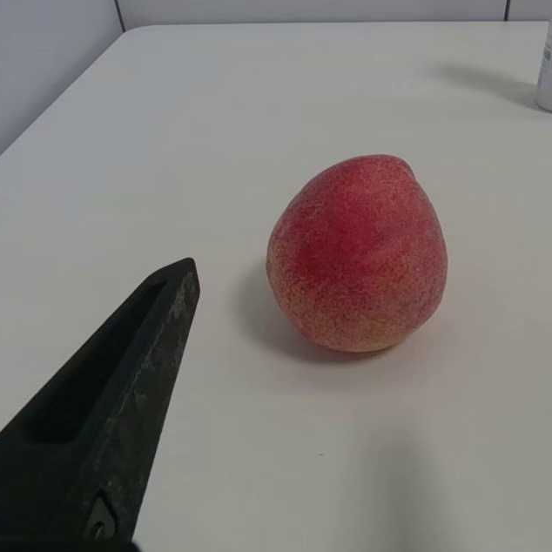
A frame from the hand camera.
- estimated width of the peach @ (357, 254): 6.9cm
- estimated depth of the peach @ (357, 254): 19.7cm
